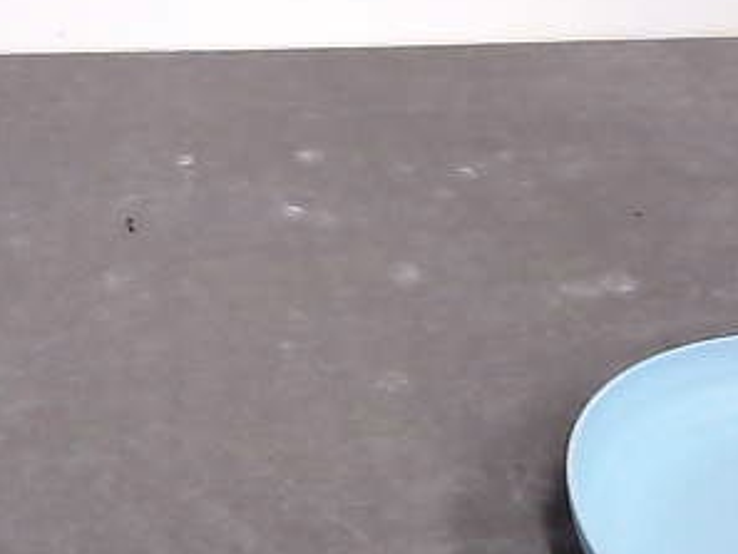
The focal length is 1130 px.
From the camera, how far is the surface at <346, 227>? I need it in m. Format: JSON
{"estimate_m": 0.518}
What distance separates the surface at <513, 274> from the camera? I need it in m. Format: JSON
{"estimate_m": 0.484}
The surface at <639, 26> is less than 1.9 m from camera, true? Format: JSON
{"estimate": true}
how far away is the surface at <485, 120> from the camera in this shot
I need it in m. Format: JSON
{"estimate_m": 0.655}
